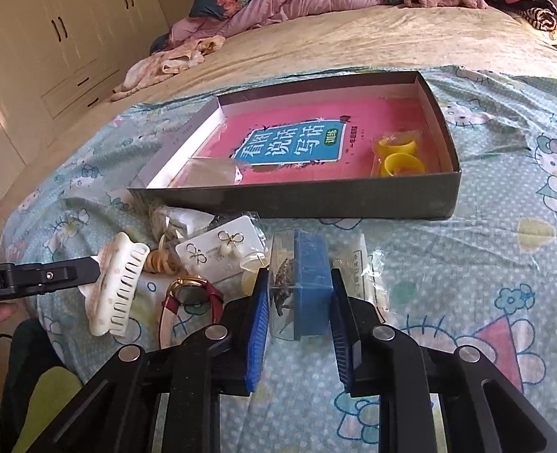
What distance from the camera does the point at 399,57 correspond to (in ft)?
1.476

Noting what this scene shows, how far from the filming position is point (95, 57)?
1707mm

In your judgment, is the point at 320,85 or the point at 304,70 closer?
the point at 320,85

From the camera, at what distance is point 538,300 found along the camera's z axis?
0.387 ft

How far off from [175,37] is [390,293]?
1.534 m

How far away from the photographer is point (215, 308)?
0.191 metres

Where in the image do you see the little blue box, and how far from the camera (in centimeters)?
[308, 281], 10.9 centimeters

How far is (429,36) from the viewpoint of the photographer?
531 mm

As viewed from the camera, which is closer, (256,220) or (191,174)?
(256,220)

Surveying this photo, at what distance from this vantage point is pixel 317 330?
0.379ft

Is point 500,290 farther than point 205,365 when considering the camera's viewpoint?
Yes

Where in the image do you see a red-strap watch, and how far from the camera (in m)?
(189, 297), 0.208 m

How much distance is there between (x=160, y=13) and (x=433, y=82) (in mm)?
3031

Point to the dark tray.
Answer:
[348,199]

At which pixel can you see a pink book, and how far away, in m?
(297, 147), 0.292 m

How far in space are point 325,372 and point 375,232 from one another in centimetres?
10.3

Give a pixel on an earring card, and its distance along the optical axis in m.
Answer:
[222,250], 0.207 m

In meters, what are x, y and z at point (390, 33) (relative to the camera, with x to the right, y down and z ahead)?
(0.284, -0.496, 0.580)

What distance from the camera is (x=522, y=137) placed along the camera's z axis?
19.3 centimetres

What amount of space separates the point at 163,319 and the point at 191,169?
0.547ft

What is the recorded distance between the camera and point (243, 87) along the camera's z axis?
0.496 meters

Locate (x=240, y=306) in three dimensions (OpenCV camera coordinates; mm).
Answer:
(-13, 28, 96)
